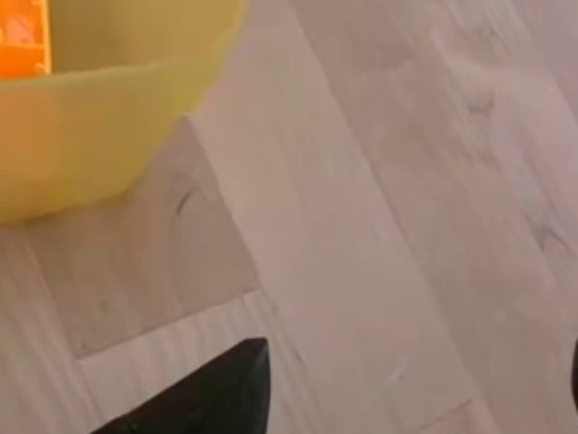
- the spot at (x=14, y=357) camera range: 13.7 centimeters
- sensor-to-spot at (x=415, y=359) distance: 16.5 centimeters
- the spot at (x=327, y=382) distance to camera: 15.5 centimeters
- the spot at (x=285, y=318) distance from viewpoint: 15.8 centimeters
